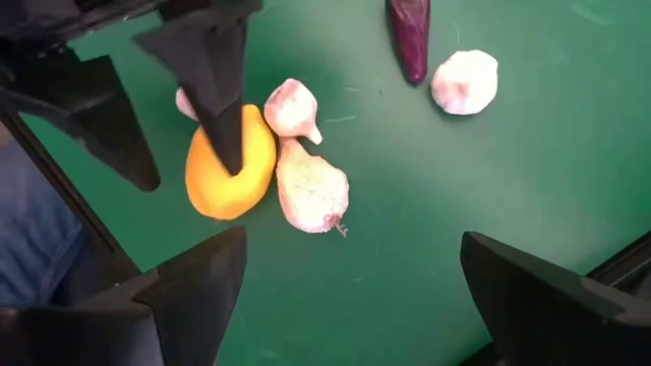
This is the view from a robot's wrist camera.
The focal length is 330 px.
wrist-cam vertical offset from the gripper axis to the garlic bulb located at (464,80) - 4.6 centimetres up.
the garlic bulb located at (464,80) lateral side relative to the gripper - Right.
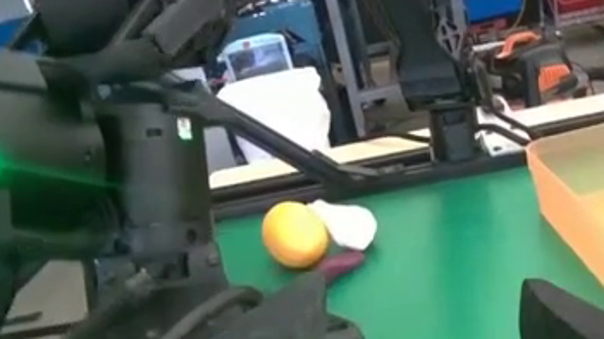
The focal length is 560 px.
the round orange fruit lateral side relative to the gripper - Left.
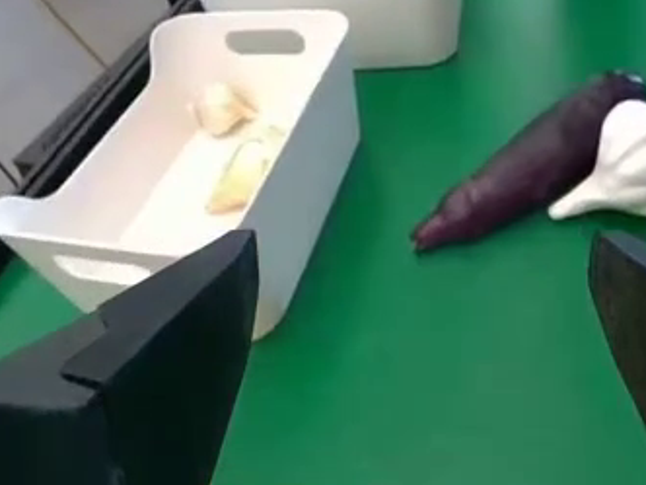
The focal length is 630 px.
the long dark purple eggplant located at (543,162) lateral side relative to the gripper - Right.
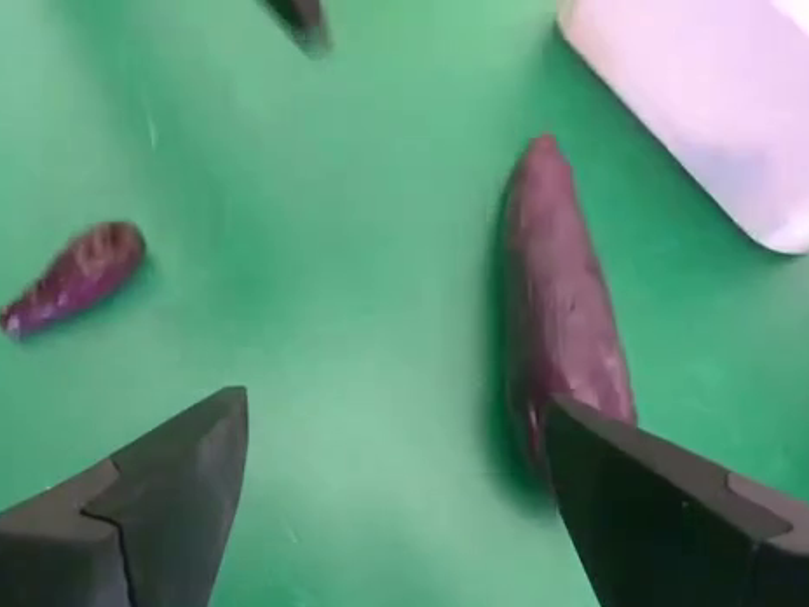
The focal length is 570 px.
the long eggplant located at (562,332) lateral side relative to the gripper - Right.
